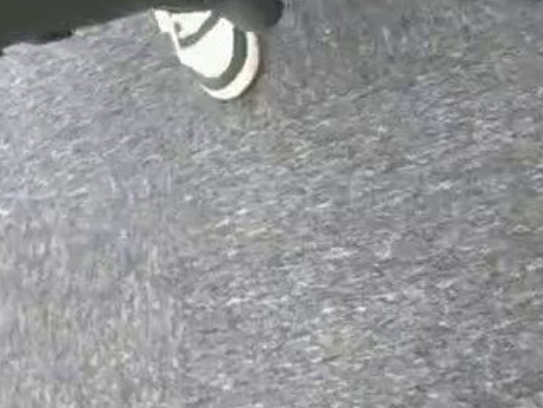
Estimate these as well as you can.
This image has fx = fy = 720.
Input: Quick one: depth of the surface at (492, 320)?
Output: 58.8 cm
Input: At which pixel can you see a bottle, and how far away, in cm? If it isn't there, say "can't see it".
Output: can't see it
Input: What depth would a depth sensor at the camera report for the grey carpet at (425, 321)? If it isn't there, say "can't see it".
Output: 62.2 cm
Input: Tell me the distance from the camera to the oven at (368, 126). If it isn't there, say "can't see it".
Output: can't see it
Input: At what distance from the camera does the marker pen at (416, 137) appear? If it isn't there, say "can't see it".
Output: can't see it
